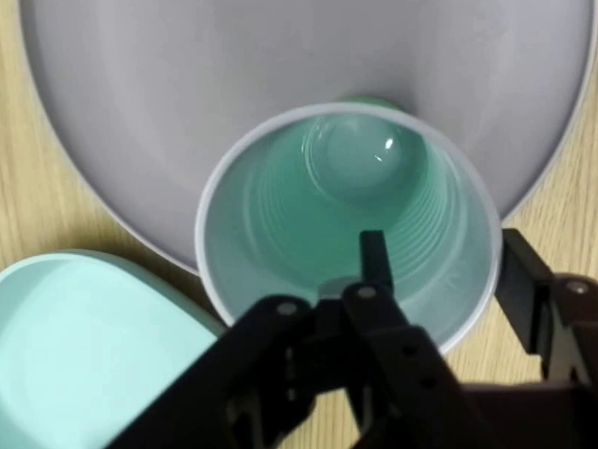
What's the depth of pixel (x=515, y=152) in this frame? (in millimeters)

Looks like 253 mm.

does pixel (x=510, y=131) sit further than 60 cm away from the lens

No.

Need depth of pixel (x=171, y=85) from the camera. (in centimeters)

Its depth is about 27.6 cm.

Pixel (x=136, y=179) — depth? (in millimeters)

Depth: 294 mm.

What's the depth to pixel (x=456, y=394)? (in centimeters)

Its depth is about 8.2 cm.

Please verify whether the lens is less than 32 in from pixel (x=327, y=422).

Yes.

